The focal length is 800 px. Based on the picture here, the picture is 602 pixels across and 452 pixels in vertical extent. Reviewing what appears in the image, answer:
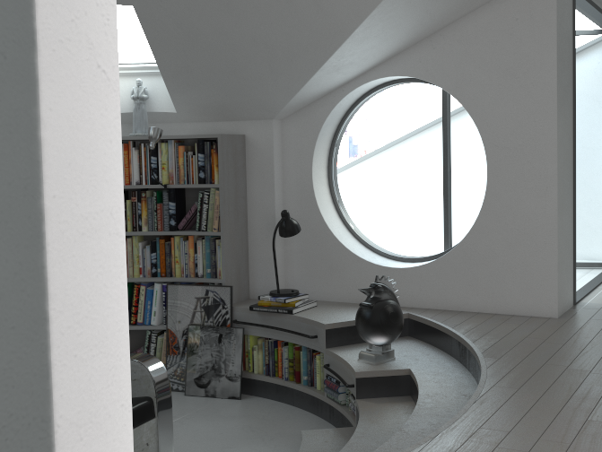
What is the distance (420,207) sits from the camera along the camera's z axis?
85.8ft

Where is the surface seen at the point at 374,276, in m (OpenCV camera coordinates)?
(0.58, 0.40, 6.21)

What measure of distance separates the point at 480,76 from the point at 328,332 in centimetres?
213

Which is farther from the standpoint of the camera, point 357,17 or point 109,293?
point 357,17

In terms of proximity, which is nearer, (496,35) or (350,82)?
(496,35)

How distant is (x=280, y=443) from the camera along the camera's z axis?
5.24 meters

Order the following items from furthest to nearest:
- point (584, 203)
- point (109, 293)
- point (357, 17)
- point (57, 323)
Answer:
1. point (584, 203)
2. point (357, 17)
3. point (109, 293)
4. point (57, 323)

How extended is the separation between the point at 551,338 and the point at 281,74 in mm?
2651

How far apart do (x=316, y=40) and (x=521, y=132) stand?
1.58 meters

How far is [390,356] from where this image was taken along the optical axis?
5.17 m

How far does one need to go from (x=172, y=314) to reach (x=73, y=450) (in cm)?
535

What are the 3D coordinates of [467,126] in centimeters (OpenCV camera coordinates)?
(900, -535, 4228)

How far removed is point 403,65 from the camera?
5934mm

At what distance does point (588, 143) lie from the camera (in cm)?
2846

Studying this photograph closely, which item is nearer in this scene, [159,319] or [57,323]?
[57,323]

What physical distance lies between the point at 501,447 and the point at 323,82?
11.4 ft

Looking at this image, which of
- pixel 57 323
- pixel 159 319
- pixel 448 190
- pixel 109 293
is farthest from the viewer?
pixel 448 190

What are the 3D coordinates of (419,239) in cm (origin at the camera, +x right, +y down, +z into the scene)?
(392, 46, 2616)

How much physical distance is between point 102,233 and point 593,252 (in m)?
29.4

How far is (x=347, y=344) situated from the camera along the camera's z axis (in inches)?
223

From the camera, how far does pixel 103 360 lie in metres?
1.27

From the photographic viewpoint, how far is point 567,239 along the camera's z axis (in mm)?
5721

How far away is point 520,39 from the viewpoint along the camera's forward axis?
17.9ft
